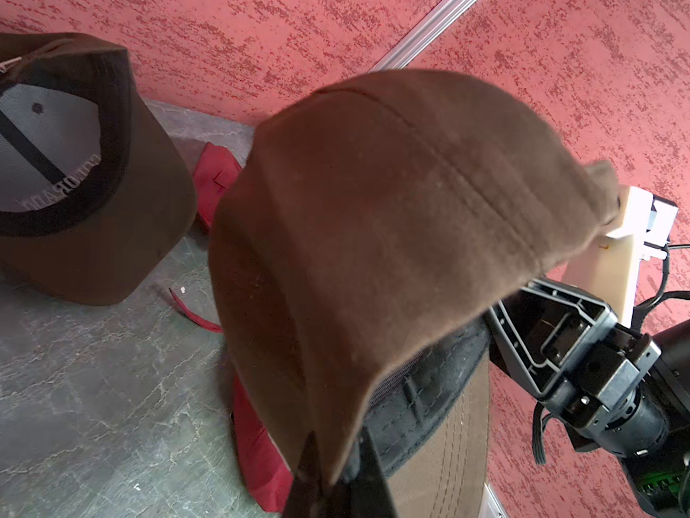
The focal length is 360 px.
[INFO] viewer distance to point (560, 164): 8.9 centimetres
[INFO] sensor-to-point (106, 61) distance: 29.8 centimetres
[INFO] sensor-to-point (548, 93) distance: 66.5 centimetres
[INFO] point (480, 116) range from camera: 9.0 centimetres
